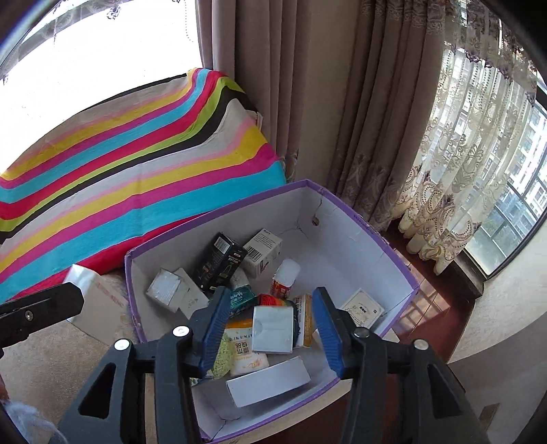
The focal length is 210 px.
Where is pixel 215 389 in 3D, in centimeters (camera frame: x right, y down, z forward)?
(-7.3, 20.7, 22.4)

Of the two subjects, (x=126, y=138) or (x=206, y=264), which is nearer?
(x=206, y=264)

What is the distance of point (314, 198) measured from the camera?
0.346 m

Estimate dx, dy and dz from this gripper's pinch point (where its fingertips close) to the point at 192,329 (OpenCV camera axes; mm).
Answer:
(-32, 1, -54)

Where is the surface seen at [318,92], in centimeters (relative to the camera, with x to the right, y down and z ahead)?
(17.6, -52.5, 62.0)

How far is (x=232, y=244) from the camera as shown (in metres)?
0.288

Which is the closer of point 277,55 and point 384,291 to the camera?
point 384,291

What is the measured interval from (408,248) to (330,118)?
2.334 ft

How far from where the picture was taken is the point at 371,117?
0.657m

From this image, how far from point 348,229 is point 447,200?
0.677 meters

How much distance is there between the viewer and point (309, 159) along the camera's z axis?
0.869 meters

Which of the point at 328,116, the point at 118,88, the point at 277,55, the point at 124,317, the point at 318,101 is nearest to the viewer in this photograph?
the point at 124,317

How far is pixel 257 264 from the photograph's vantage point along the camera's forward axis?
315mm

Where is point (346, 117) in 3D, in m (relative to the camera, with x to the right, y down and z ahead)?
(0.332, -0.511, 0.758)

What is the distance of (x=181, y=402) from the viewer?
4.0 cm

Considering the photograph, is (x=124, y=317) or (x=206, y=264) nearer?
(x=124, y=317)

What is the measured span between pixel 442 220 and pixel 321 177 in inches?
24.69

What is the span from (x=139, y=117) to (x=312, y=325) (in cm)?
70.6

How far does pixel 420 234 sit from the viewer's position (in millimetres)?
797

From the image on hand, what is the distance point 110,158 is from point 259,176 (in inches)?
16.76

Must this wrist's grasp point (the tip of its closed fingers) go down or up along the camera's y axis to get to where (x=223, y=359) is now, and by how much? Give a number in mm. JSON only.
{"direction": "down", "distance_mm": 114}

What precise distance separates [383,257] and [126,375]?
29.9 cm

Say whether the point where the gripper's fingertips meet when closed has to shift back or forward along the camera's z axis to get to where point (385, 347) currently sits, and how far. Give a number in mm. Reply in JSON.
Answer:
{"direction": "back", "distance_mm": 67}

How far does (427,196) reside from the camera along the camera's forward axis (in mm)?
730

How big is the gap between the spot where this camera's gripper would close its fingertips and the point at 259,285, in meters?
0.211

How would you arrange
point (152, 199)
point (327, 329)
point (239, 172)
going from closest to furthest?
point (327, 329), point (152, 199), point (239, 172)

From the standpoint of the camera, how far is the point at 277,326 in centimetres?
24.8
